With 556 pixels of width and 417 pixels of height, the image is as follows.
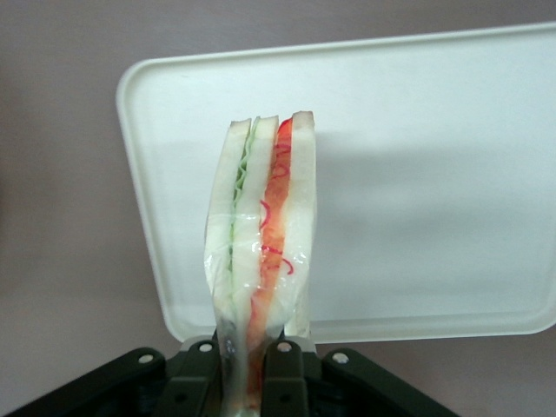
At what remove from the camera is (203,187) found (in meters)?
0.295

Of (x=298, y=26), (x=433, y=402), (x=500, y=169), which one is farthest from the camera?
(x=500, y=169)

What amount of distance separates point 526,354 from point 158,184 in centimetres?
39.5

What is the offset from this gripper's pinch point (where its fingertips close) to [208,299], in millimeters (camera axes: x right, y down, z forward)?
(-58, 33, 168)

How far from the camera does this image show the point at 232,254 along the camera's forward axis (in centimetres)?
14.5

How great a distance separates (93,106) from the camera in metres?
0.277

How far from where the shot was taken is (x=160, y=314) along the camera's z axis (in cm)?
34.0

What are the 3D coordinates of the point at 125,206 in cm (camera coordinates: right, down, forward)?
(-14.0, -0.6, 30.5)

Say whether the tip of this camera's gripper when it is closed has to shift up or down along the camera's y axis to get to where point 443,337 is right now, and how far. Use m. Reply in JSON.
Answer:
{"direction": "down", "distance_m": 0.069}

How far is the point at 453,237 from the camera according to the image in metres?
0.300

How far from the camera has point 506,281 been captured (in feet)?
1.026

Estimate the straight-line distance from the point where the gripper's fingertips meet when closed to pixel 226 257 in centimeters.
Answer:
3.9

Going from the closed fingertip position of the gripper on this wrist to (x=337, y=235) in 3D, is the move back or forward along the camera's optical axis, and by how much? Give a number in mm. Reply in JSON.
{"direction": "forward", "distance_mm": 140}

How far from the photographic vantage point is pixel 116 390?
0.096m

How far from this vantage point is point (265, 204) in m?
0.154

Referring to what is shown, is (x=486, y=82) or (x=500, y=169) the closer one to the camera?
(x=486, y=82)

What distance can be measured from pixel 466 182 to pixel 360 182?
3.50 inches

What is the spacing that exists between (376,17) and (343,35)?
2.6 cm

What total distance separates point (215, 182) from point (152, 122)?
0.148m

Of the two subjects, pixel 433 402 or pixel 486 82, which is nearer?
pixel 433 402

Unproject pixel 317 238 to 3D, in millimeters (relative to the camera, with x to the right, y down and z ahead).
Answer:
(34, 23, 305)

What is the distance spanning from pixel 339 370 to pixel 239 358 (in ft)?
0.144

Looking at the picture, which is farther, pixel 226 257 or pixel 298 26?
pixel 298 26

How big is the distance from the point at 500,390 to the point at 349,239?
24.2 centimetres

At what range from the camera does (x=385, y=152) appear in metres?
0.278

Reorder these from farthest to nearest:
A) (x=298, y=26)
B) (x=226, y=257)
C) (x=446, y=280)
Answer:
(x=446, y=280) → (x=298, y=26) → (x=226, y=257)

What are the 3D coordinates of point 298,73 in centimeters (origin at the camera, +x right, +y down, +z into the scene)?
(1.4, -10.9, 26.2)
